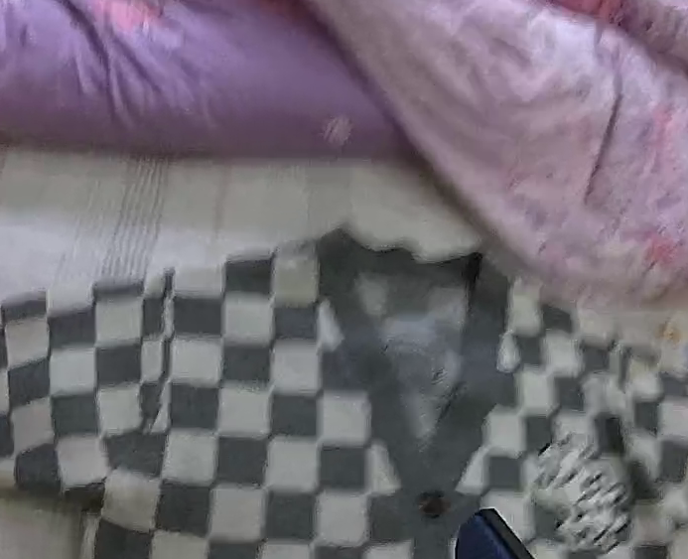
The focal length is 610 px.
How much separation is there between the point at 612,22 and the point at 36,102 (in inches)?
32.34

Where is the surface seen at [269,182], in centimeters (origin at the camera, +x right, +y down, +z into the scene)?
(-8.7, -11.7, 72.6)

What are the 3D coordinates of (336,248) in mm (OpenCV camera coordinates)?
(-8, -33, 664)

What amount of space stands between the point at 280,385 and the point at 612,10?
744mm

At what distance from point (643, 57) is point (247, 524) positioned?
0.811 meters

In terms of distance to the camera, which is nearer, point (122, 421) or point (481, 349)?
point (122, 421)

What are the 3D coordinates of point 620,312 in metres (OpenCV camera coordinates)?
(0.354, 0.033, 0.717)

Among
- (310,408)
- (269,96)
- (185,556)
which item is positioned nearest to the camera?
(185,556)

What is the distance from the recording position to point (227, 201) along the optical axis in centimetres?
70.0

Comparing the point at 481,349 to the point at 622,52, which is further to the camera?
the point at 622,52

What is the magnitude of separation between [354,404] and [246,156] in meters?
0.339

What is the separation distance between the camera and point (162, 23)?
0.744m

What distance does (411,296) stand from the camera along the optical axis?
65.9cm

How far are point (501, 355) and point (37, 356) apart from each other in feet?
1.550

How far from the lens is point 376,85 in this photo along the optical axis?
726 mm

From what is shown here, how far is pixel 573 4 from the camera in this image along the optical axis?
833mm

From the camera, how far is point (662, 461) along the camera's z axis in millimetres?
596

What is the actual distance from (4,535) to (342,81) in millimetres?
624

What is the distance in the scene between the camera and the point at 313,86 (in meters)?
0.722

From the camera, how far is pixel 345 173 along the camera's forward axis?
75.3 cm

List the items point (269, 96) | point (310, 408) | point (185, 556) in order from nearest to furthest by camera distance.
point (185, 556)
point (310, 408)
point (269, 96)

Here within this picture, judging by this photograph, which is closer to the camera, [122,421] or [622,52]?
[122,421]

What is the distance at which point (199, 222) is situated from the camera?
675 millimetres
